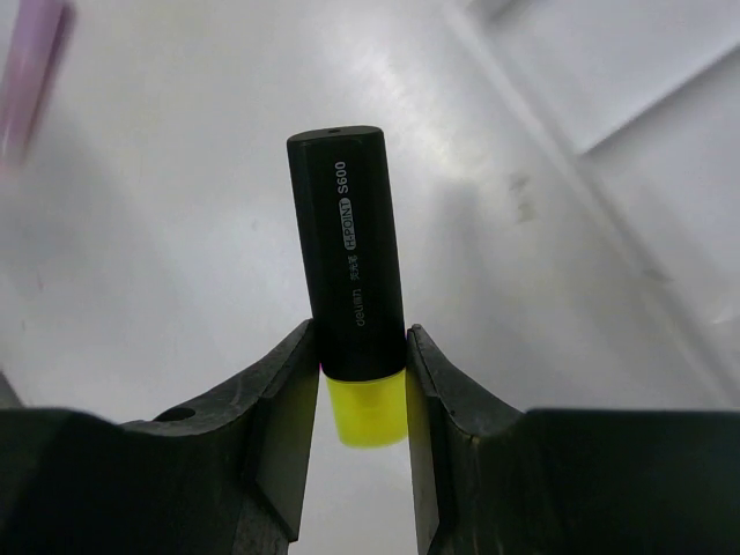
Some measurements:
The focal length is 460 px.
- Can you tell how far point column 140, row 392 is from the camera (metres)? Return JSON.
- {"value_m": 0.316}
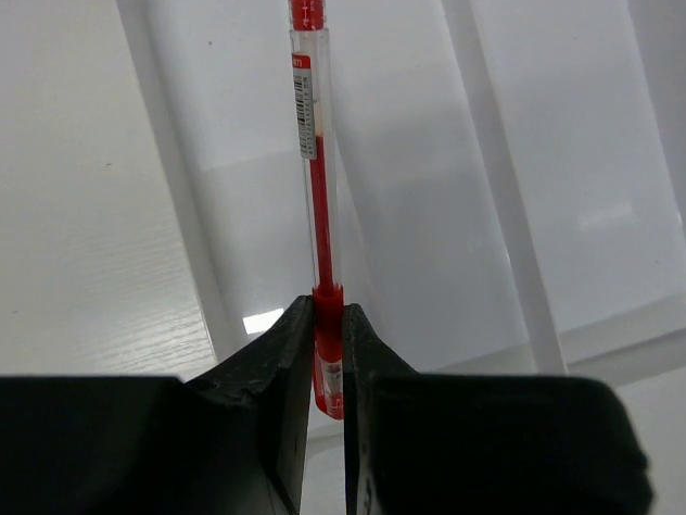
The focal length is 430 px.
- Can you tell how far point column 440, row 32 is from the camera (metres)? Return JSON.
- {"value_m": 0.229}
